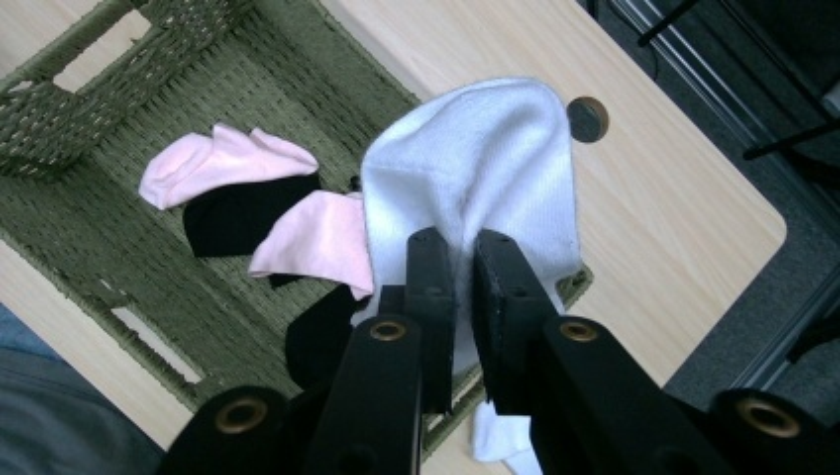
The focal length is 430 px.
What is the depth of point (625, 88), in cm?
45.3
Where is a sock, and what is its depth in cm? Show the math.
Location: (203, 163)
Edges: (142, 179), (292, 142)
Size in pixels = √((292 − 142)² + (179 − 142)²) = 154 px
True size ≈ 13.4 cm
Distance = focal length × true size / size in pixels = 430 × 13.4 / 154 = 37.4 cm
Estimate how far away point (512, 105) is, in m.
0.108
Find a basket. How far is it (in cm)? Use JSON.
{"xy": [242, 64], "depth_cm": 40.7}
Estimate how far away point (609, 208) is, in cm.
44.4
